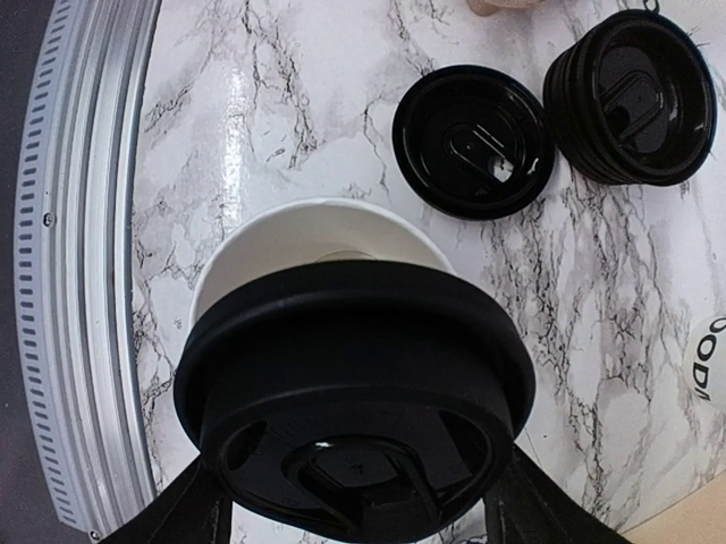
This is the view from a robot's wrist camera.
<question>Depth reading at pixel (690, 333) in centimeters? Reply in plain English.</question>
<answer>About 21.2 cm.</answer>
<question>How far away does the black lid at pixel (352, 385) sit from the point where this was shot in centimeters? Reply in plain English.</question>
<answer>The camera is 5.7 cm from the black lid at pixel (352, 385).</answer>
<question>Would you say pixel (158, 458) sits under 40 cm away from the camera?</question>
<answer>Yes</answer>
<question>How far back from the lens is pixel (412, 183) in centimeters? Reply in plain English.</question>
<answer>Depth: 19.7 cm.</answer>
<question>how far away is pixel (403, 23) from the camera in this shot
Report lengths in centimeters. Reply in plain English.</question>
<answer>Close to 21.5 cm.</answer>
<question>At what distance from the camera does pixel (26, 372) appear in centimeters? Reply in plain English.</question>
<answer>Somewhere near 24.0 cm.</answer>
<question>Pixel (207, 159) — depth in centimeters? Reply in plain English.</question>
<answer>Somewhere near 22.3 cm.</answer>
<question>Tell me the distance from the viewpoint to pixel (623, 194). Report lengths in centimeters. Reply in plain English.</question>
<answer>The depth is 21.2 cm.</answer>
